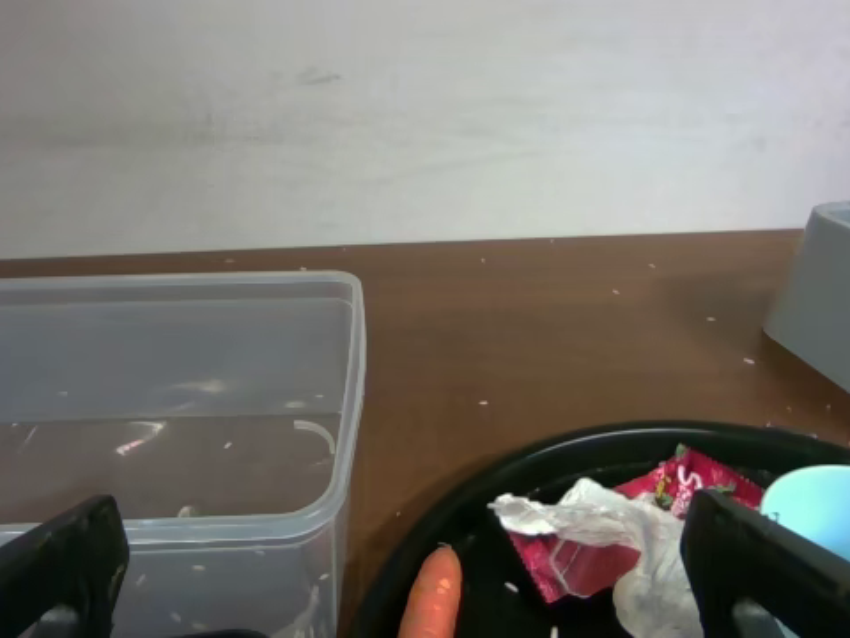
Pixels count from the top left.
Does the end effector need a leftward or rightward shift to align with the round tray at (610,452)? The round tray at (610,452)? right.
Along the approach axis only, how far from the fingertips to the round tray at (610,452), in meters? Approximately 0.19 m.
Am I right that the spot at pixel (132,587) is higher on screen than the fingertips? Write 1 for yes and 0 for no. 0.
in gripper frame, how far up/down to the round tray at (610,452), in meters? It's 0.14 m down in the gripper's frame.
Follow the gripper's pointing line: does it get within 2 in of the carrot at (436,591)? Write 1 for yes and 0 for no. 0
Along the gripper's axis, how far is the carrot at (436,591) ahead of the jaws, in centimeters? 10 cm in the pointing direction.
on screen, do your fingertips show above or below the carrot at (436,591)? The fingertips appear above the carrot at (436,591) in the image.
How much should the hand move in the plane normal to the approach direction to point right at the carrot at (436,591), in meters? Move the gripper 0.01 m right and 0.14 m down.
